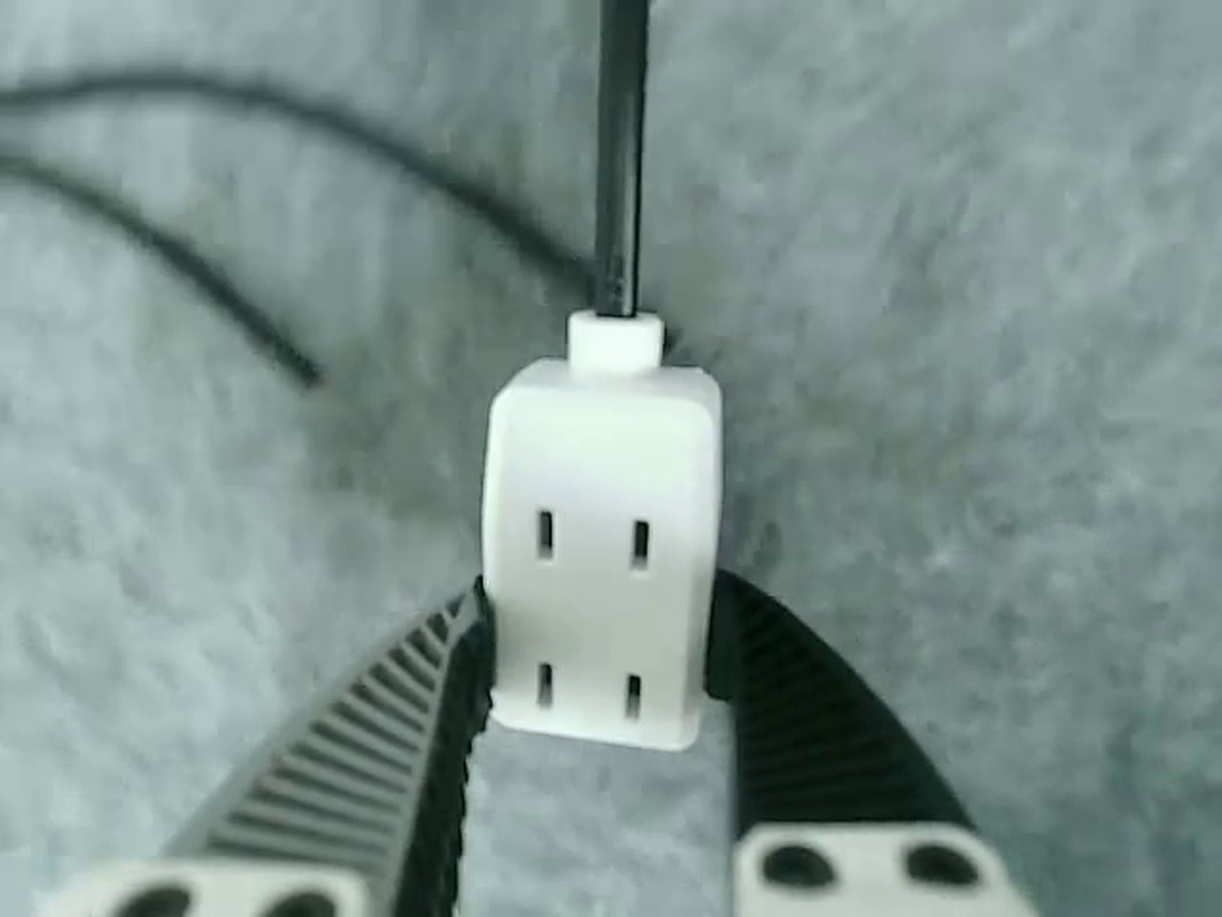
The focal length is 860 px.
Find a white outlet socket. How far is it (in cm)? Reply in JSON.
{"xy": [600, 461], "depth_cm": 10.5}
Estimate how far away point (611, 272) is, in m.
0.107
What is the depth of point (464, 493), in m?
0.141
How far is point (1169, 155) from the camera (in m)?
0.108
